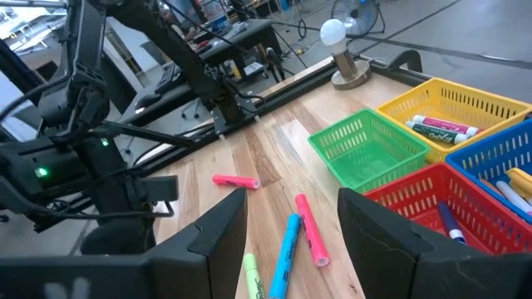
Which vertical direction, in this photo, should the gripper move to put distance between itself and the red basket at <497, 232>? up
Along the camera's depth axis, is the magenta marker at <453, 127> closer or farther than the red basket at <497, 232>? farther
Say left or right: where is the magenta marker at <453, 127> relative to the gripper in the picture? right
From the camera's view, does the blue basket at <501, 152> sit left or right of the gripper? right
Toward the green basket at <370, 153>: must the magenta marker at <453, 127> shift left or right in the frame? left
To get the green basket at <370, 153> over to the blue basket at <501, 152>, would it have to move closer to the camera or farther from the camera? closer
